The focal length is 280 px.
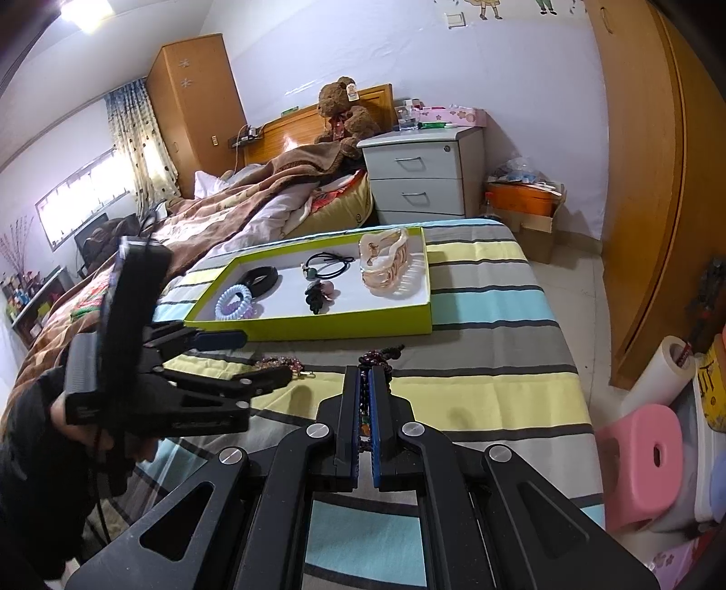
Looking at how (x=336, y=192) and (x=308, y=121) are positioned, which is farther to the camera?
(x=308, y=121)

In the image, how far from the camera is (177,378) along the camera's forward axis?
146mm

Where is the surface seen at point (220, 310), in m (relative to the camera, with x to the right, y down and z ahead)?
(-0.173, 0.006, 0.313)

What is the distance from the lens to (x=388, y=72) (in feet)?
3.58

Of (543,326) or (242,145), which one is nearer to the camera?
(543,326)

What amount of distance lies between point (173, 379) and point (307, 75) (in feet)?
6.46

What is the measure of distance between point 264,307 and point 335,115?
1.18 m

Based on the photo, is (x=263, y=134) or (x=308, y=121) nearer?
(x=308, y=121)

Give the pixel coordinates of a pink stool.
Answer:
[644,454]

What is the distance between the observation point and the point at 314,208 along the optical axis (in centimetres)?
96.8

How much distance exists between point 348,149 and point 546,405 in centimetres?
114.7

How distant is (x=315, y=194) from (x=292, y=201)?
5.33 inches

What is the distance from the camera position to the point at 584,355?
66.2 centimetres

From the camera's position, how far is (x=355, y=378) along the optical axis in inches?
4.20

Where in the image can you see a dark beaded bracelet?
[379,356]

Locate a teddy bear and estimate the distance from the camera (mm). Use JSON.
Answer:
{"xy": [343, 113], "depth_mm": 1072}

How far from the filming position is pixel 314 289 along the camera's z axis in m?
0.29

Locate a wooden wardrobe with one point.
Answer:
(644,181)

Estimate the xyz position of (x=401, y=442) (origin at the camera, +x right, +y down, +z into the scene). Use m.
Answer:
(0.012, 0.040, 0.074)

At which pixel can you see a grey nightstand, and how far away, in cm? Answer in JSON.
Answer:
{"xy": [421, 177], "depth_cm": 92.6}

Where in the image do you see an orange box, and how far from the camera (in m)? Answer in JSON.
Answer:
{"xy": [521, 199], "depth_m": 0.944}

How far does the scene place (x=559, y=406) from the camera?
148 millimetres

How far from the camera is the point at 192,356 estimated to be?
27.8 cm
